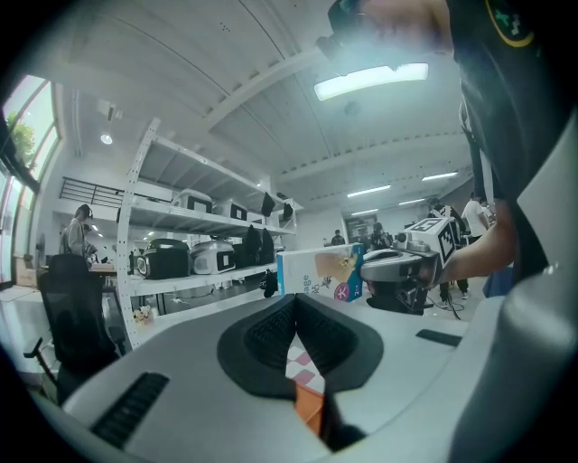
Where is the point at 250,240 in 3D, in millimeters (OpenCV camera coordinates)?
(-352, 101, 1167)

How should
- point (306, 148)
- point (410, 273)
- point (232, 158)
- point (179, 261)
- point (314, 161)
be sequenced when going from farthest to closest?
point (314, 161), point (306, 148), point (232, 158), point (179, 261), point (410, 273)

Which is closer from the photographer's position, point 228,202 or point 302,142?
point 228,202

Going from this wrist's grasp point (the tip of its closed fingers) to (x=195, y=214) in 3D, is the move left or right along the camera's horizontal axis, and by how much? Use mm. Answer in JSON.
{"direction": "left", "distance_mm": 616}

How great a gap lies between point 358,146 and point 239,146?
7.111 feet

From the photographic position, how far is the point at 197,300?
92.59 inches

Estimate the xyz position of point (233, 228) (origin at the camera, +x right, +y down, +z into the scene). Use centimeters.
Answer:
(-54.4, -0.3, 123.8)

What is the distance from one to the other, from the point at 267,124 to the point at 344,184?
9.647 ft

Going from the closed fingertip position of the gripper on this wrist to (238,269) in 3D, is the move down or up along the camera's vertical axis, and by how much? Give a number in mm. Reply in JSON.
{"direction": "down", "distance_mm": 333}

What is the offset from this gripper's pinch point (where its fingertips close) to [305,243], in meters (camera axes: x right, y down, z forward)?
(0.610, 0.569, 5.460)

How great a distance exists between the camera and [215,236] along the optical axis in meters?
1.55

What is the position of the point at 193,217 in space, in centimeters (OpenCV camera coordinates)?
(-61.5, -7.1, 75.8)

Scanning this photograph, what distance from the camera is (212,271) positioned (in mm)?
892

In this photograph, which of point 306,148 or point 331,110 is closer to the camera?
point 331,110

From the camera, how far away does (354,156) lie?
241.1 cm

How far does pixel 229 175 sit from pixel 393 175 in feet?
14.27

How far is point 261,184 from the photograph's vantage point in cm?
266.7

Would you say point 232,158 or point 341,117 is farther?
point 232,158

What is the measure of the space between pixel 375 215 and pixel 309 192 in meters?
3.40

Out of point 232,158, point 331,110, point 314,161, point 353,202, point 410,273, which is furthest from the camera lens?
point 353,202

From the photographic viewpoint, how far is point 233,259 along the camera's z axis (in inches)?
44.90

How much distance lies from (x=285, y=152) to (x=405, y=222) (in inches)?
248.64

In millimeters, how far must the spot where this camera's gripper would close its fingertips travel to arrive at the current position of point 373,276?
119

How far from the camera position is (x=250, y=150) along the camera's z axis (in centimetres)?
216.3

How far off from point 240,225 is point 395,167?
157.19 inches

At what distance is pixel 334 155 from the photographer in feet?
8.23

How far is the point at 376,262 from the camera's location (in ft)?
0.57
